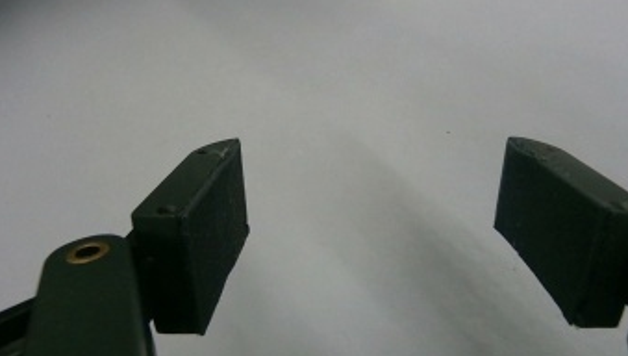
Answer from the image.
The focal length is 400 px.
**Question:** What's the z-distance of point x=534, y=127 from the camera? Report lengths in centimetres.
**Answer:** 15.0 cm

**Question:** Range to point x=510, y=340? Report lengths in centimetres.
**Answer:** 12.0 cm

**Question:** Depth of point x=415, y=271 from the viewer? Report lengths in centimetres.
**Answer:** 13.7 cm

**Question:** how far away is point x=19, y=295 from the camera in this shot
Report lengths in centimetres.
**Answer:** 17.6 cm

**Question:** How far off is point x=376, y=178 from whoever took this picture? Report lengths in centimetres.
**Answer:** 15.8 cm

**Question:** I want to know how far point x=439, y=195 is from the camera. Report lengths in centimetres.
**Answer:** 14.8 cm

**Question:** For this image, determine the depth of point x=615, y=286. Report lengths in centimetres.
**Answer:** 6.9 cm

